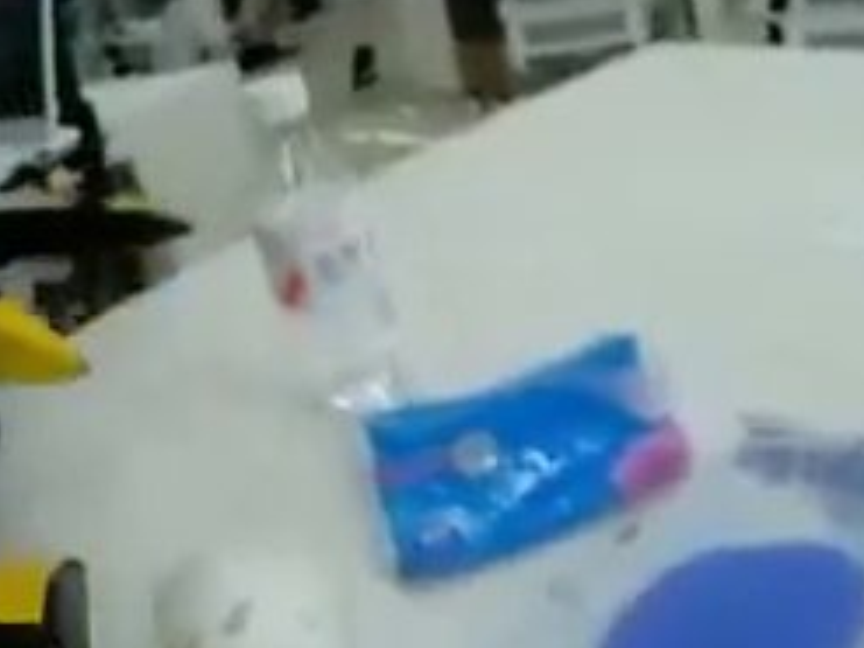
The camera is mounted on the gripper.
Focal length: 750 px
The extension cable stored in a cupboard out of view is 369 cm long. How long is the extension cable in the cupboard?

The extension cable is 369 cm long.

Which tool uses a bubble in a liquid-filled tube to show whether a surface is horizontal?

A spirit level

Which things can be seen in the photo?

In view are a clear bottle with a white cap, a blue and pink packet, a rounded blue-purple object, yellow and black parts at the left edge, and a white table.

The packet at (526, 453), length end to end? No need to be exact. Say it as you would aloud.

Thirteen centimetres.

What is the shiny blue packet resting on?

The shiny blue packet is resting on the white table.

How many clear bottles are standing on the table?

There is one clear bottle standing on the table.

